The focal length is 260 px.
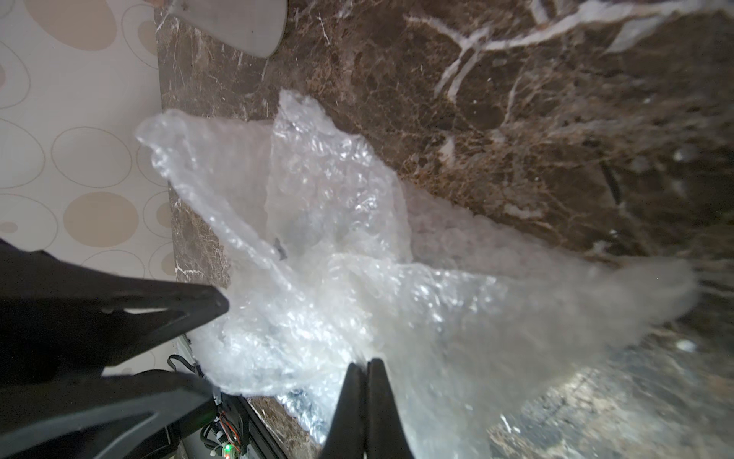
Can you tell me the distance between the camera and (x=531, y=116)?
114 millimetres

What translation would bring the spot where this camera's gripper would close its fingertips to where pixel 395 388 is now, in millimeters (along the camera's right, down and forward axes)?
(14, 23, 32)

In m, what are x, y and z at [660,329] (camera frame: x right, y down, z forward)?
(0.110, 0.035, 0.095)

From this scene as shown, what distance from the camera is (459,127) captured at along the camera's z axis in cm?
13.4

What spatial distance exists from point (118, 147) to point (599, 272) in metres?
0.723

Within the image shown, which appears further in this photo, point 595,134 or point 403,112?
point 403,112

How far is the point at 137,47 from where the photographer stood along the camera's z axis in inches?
19.43

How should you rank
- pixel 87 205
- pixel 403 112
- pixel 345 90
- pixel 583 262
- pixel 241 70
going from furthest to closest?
1. pixel 87 205
2. pixel 241 70
3. pixel 345 90
4. pixel 403 112
5. pixel 583 262

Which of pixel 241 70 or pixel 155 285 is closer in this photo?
pixel 155 285

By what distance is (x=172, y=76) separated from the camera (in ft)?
1.385

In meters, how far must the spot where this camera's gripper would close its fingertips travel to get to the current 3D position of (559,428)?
0.100

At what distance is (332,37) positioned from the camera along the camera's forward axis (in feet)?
0.607

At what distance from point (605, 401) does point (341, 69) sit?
0.222 m

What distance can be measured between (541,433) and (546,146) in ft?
0.416

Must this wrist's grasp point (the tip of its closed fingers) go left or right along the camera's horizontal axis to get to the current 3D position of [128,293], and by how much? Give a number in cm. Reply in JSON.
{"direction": "left", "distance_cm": 8.8}

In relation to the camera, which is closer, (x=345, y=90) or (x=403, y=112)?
(x=403, y=112)

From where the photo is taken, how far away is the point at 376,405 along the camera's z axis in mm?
71

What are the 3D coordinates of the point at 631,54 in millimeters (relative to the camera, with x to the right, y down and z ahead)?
(96, -58, 92)

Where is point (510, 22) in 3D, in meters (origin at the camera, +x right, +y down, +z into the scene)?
(0.065, -0.086, 0.115)

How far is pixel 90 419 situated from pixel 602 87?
0.199 meters

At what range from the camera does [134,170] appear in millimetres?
528

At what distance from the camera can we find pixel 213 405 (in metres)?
0.411

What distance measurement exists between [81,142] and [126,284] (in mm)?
588

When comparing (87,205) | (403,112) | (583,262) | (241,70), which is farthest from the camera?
(87,205)

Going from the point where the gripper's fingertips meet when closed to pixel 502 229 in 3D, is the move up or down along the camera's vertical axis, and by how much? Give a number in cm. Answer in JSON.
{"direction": "up", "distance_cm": 5.0}

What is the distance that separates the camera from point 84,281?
0.093m

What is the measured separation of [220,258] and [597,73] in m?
0.418
